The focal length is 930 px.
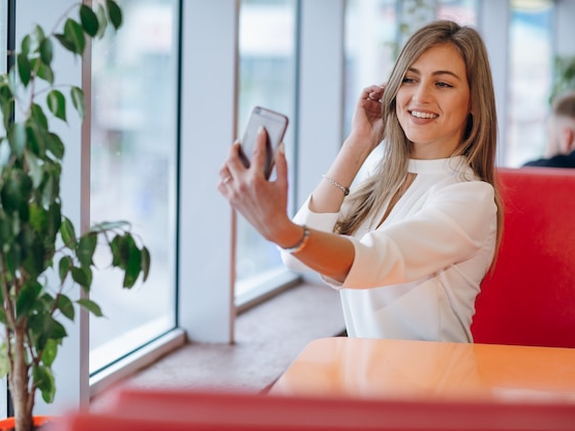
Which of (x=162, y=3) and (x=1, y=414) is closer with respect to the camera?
(x=1, y=414)

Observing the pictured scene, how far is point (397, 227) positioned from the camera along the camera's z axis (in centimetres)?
190

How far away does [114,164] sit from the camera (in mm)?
3956

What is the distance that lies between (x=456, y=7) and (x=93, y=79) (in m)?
5.98

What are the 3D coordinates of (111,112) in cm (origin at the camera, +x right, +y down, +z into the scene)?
(-74, -44, 392)

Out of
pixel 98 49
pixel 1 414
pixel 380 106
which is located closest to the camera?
pixel 380 106

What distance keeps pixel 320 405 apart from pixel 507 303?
2188mm

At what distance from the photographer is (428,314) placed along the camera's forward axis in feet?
6.88

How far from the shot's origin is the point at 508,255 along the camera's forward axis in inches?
110

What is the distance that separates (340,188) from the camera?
90.7 inches

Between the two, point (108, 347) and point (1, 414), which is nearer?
point (1, 414)

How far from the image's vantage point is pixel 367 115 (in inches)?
95.7

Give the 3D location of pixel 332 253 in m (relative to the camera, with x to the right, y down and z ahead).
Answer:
(0.08, 0.07, 1.74)

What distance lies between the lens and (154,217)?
14.4 ft

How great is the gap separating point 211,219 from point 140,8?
1022 millimetres

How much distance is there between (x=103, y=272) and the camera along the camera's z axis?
3905 millimetres

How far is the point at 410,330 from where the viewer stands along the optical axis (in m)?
2.12

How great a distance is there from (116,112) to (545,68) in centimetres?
814

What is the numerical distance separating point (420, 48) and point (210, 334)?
253 cm

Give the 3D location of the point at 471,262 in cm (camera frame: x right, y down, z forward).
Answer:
(42, 11, 212)

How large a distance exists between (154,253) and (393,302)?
2.45 m

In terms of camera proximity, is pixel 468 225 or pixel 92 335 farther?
pixel 92 335

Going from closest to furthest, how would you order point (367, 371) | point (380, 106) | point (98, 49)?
point (367, 371)
point (380, 106)
point (98, 49)
